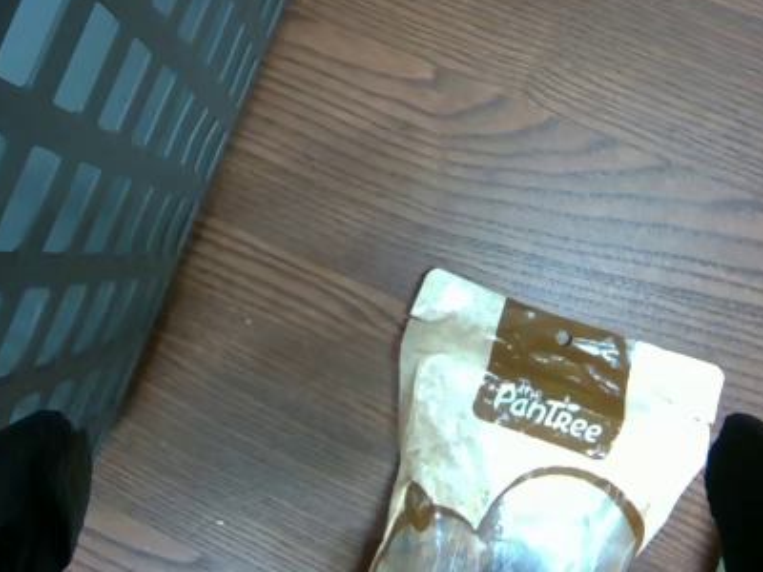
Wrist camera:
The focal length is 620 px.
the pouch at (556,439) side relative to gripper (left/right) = right
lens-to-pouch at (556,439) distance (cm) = 30.1
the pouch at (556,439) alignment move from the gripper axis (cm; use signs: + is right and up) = (8.8, -15.2)
